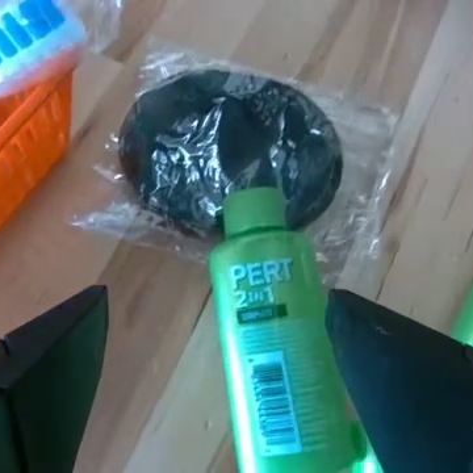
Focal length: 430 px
Putting the green plastic PERT bottle at x=292, y=426 into the spot the toothbrush at x=21, y=33 currently occupies means moving it which way in the image, right or left? Format: JSON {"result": "left"}
If a cloth were dragged sideways across the view toward the left, which would be the final one it met, the toothbrush at x=21, y=33 or the green plastic PERT bottle at x=292, y=426? Format: JSON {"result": "the toothbrush"}
Using top-left origin pixel coordinates, which of the toothbrush at x=21, y=33 or the green plastic PERT bottle at x=292, y=426 has the minimum vertical coordinate? Format: JSON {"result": "the toothbrush"}
